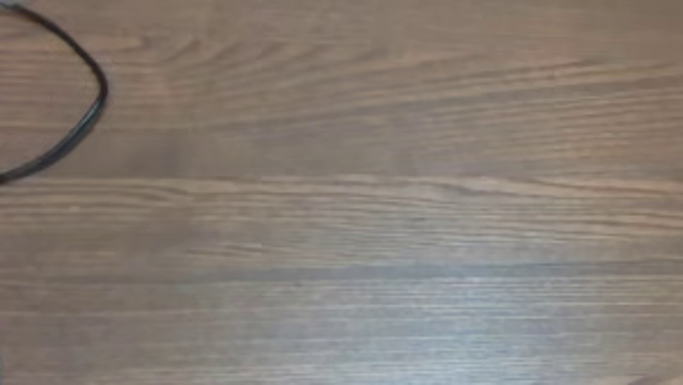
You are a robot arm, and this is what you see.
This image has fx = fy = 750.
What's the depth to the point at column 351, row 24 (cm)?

The camera is 62.6 cm from the point at column 351, row 24.

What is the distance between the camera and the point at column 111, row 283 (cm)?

About 50.9 cm.

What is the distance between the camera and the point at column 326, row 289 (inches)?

The depth is 20.3 in.

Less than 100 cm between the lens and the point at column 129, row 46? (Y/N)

Y

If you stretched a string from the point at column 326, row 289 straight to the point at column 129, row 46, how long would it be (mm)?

240 mm

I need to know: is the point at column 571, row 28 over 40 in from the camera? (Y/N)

N

